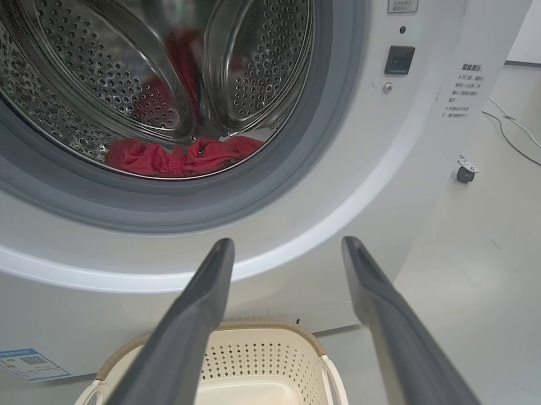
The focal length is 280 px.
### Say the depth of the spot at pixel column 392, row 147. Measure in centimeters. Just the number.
25.0

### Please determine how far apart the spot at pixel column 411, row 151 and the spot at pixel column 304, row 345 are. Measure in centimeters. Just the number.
25.5

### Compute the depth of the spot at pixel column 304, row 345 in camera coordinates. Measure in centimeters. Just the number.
33.0

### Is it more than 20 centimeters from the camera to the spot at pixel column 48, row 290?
yes

